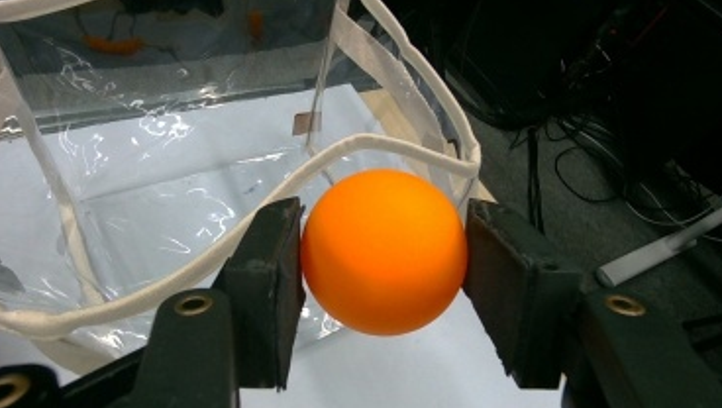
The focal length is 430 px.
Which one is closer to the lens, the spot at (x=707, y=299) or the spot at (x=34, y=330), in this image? the spot at (x=34, y=330)
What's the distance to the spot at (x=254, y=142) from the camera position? 0.46 m
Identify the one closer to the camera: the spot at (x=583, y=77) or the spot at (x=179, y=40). the spot at (x=179, y=40)
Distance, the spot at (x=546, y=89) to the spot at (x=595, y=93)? 0.29 m
